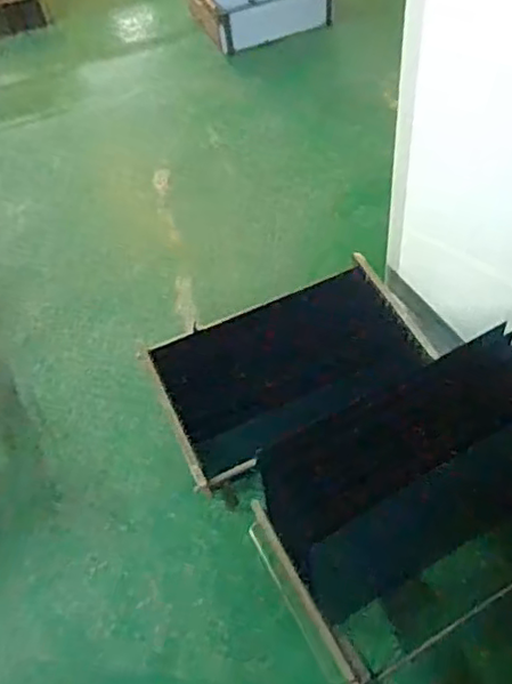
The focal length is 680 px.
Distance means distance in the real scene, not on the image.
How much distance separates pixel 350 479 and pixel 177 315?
84.0cm

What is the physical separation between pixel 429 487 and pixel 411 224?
61.4cm

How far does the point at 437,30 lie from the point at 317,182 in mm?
1159

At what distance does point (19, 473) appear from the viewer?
1.764 meters

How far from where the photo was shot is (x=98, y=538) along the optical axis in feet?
5.419

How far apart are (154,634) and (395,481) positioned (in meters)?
0.618

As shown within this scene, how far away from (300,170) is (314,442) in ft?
3.774

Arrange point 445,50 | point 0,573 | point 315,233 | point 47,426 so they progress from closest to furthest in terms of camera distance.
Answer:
point 445,50
point 0,573
point 47,426
point 315,233

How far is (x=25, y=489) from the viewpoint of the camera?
68.36 inches

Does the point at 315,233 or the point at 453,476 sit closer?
the point at 453,476

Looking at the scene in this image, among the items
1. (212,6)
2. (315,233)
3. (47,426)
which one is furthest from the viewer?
(212,6)

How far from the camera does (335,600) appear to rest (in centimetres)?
146.1

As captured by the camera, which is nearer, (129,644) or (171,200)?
(129,644)

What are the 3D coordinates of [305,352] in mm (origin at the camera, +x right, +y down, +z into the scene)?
(129, 24, 1697)

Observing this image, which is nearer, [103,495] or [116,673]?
[116,673]

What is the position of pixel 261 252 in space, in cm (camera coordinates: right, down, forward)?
(2.8, -29.7, 225.6)

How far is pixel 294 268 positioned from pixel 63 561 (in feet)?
3.652

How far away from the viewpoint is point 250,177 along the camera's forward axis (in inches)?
94.16

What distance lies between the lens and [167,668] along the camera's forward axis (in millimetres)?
1465

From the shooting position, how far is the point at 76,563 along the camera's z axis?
5.276ft

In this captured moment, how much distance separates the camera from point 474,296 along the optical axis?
1519 mm

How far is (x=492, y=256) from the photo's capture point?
4.644ft

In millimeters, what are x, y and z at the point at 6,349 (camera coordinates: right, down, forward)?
(-697, 20, 2021)
